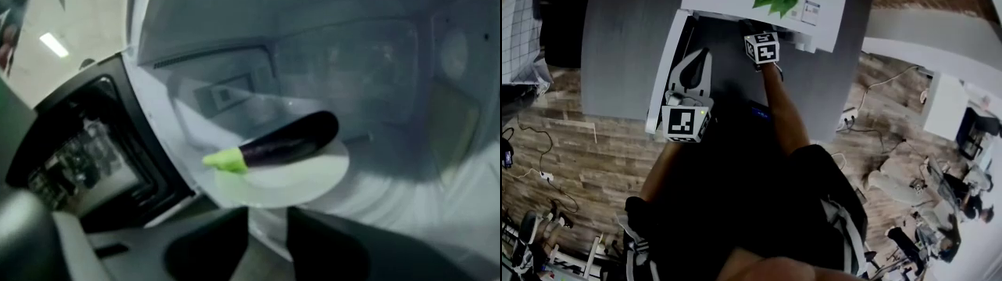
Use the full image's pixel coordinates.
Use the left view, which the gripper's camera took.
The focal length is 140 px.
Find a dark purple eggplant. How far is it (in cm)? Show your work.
Position in the image: (287, 145)
Opposite edges: (224, 170), (338, 123)
Apparent size = √((338 − 224)² + (170 − 123)²) = 123 px
Actual size ≈ 13.6 cm
Depth = focal length × actual size ÷ apparent size = 140 × 13.6 ÷ 123 = 15.5 cm
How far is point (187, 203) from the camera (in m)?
0.210
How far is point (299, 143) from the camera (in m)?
0.141
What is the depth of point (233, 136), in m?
0.255
